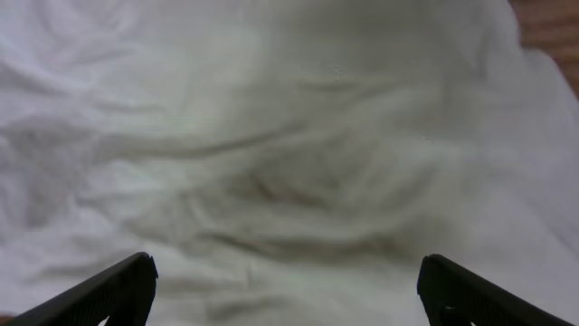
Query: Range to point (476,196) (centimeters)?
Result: 16.8 centimeters from the camera.
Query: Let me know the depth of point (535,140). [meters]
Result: Approximately 0.153 meters.
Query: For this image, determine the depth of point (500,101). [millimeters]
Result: About 150 millimeters.
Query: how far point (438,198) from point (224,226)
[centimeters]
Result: Best guess: 14.0 centimeters.
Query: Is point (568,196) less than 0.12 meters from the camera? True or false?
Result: false
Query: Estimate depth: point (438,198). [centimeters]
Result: It's about 17.3 centimeters away.
